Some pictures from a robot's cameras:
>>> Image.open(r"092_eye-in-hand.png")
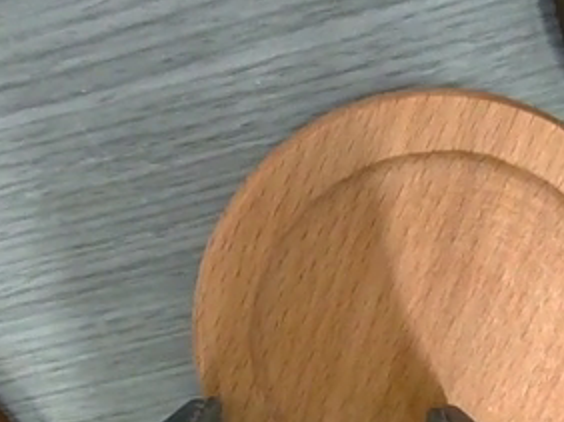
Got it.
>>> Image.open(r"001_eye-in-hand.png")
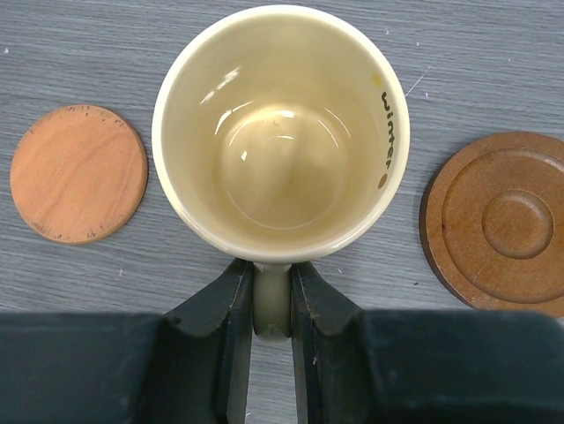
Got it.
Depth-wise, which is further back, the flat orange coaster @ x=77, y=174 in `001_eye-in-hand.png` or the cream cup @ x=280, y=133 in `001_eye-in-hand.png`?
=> The flat orange coaster.
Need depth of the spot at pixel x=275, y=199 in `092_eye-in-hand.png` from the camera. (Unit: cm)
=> 14.2 centimetres.
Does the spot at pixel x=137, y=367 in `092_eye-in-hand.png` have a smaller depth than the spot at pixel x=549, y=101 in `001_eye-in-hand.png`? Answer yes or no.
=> Yes.
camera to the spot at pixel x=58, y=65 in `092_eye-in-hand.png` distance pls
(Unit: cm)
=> 14.8 centimetres.
